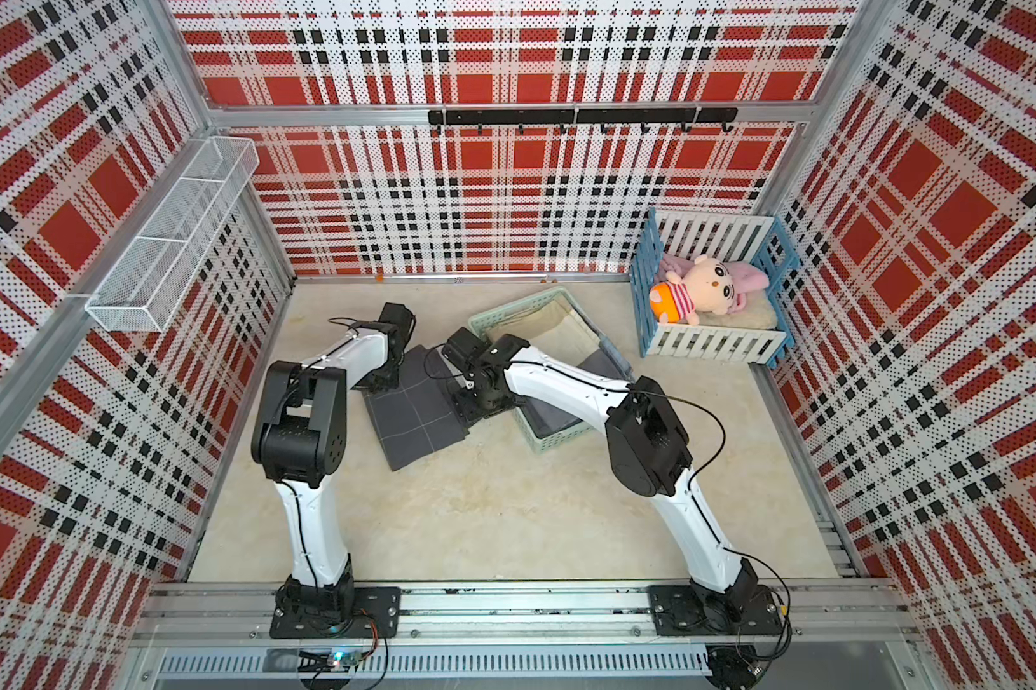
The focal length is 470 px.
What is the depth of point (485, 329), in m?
1.052
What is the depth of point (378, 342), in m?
0.715
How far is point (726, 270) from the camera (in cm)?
99.1
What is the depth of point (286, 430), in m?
0.543
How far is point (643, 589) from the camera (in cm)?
78.5
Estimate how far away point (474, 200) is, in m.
1.114
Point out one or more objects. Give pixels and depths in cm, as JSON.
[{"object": "cream fluffy crib mattress", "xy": [757, 311], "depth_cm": 104.9}, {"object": "pink plush doll", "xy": [691, 287], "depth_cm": 98.7}, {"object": "blue white toy crib", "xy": [764, 239], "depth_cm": 111.3}]
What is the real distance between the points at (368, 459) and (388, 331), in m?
0.324
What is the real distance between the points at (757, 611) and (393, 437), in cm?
68.7
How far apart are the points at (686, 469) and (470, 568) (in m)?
0.420
